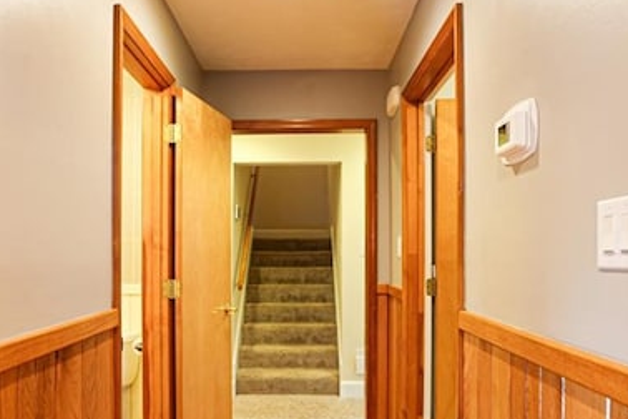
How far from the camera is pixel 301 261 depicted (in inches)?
259

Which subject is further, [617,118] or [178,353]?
[178,353]

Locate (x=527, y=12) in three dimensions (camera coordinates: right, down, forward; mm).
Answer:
(494, -453, 1309)

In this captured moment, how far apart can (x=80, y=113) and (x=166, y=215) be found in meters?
0.96

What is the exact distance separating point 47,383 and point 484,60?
1.45 m

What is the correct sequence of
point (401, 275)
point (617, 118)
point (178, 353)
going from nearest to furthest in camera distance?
1. point (617, 118)
2. point (178, 353)
3. point (401, 275)

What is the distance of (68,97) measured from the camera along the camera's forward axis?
4.69 feet

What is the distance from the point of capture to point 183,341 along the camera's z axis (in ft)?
7.79

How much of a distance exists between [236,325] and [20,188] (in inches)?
165

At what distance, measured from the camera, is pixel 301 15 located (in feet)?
8.47

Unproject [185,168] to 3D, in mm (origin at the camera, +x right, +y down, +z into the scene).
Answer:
(-597, -182, 2455)

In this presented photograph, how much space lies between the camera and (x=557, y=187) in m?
1.13

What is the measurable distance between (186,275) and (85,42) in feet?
3.90

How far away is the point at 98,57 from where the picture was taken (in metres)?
1.64

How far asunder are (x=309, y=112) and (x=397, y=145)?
609 mm

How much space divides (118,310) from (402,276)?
1.50m

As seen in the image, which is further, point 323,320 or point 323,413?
point 323,320

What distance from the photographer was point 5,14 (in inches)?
44.6

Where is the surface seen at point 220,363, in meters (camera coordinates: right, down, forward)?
(-0.51, 0.83, 2.79)

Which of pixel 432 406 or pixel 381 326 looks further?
pixel 381 326

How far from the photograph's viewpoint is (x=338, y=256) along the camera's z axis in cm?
531

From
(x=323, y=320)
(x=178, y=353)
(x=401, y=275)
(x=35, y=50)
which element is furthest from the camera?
(x=323, y=320)

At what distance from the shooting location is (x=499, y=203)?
1.44 meters
